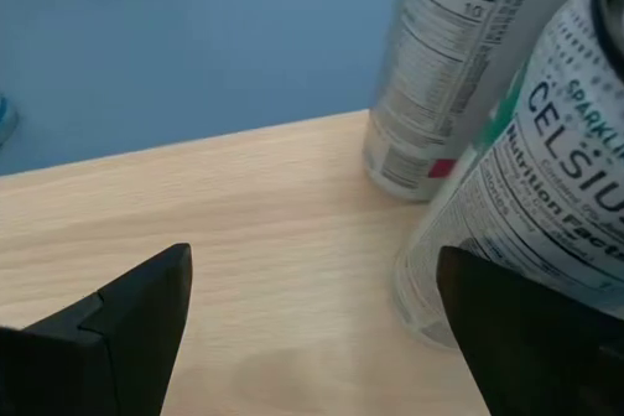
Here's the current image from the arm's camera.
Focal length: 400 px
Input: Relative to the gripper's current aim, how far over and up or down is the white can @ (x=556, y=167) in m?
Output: 0.04 m right / 0.03 m up
